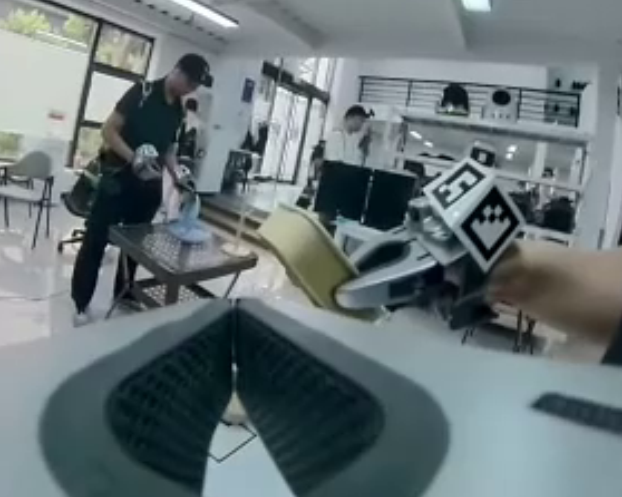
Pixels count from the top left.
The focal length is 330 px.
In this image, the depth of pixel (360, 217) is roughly 284.0 centimetres.
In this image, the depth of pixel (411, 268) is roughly 32.5 centimetres.
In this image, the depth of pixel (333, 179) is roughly 283.0 centimetres.
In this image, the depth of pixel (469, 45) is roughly 312.1 centimetres.
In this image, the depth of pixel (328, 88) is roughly 481.9 centimetres.
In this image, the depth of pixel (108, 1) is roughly 281.9 centimetres.
